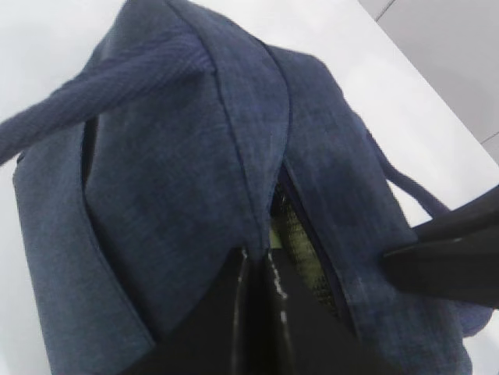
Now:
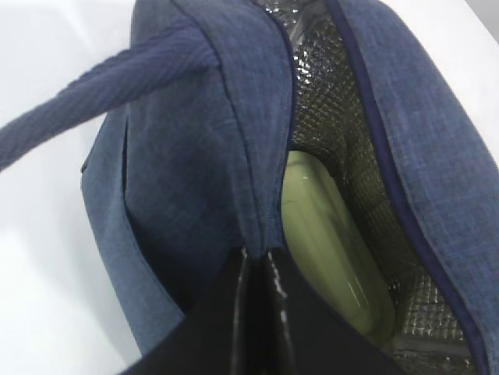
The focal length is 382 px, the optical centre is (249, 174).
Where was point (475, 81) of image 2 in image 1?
[395, 107]
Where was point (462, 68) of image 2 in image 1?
[382, 96]
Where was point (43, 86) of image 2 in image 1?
out of view
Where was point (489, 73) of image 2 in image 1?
[406, 98]
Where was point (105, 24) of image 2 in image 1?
[44, 77]
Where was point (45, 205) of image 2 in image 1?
out of view
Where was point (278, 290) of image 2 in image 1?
on the gripper
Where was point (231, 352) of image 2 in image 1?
on the gripper
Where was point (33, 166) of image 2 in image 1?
out of view
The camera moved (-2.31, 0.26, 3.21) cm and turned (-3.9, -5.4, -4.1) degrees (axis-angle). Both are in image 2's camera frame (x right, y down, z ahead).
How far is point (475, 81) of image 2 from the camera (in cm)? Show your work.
Match in image 1: (395, 107)
Lens distortion: small
With the camera's turn undone = (395, 107) rotated by (3.9, 5.4, 4.1) degrees = (446, 89)
Disparity in x = 446 − 475 = -29 px
Pixels from centre = 446 − 249 = 197 px
Depth = (focal length × move right − pixels from centre × move ahead) / disparity = (382 × (-2.31) − 197 × 3.21) / (-29) = (-882.42 − 632.37) / (-29) = -1514.79 / (-29) = 52.2 cm
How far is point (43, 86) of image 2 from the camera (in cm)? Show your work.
Match in image 1: out of view, so can't triangulate
Estimated depth ≈ 27.6 cm
